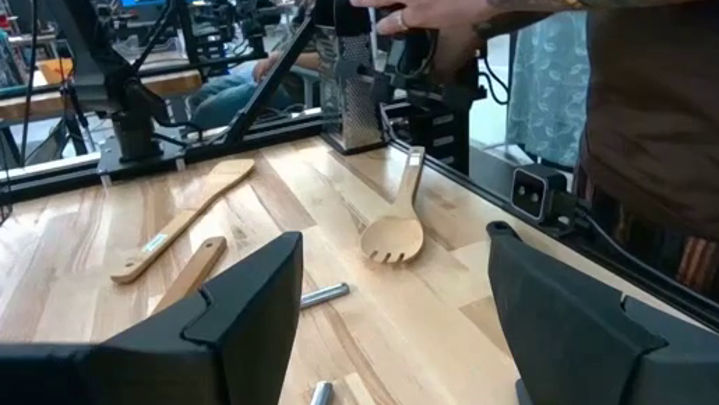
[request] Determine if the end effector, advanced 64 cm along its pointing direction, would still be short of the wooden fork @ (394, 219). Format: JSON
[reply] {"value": false}
